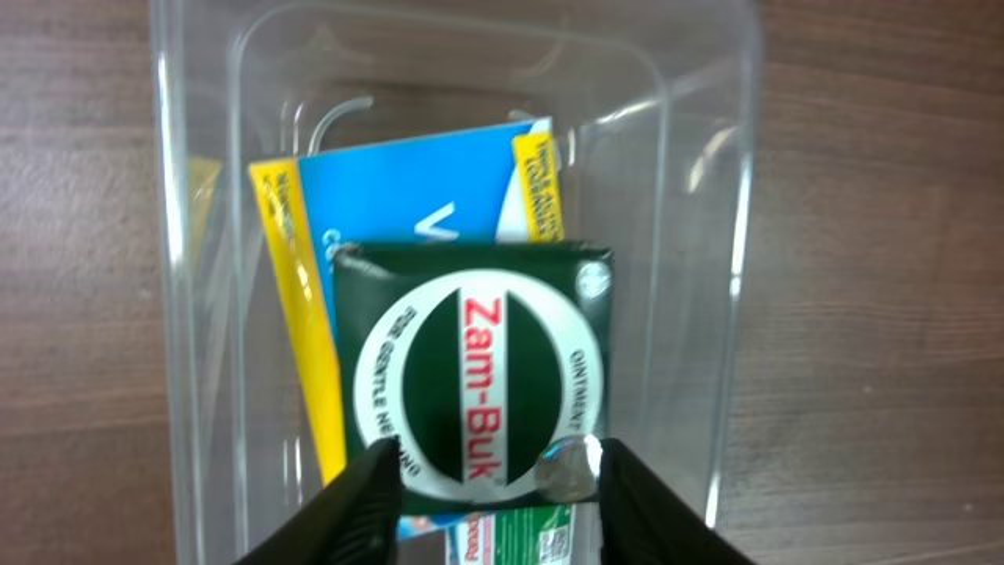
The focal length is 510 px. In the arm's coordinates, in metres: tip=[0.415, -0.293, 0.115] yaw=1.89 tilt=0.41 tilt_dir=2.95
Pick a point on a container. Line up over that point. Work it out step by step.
Container: pixel (636, 68)
Where the gripper would land: (476, 411)
Error right in the picture ≈ 0.083 m
Error up in the picture ≈ 0.115 m
Picture right, in the arm's axes = (cos(yaw), sin(yaw)) = (cos(1.89), sin(1.89)) = (-0.314, 0.949)
Picture up, in the arm's axes = (-sin(yaw), cos(yaw)) = (-0.949, -0.314)
Move = error right × picture right + error up × picture up = 0.083 × (-0.314, 0.949) + 0.115 × (-0.949, -0.314) = (-0.135, 0.043) m
Goal = tip + move = (0.415, -0.293) + (-0.135, 0.043) = (0.280, -0.250) m
Distance to move = √((-0.135)² + 0.043²) = 0.142 m
Lined up already (within 0.02 m)? 0.142 ≥ 0.02, so no
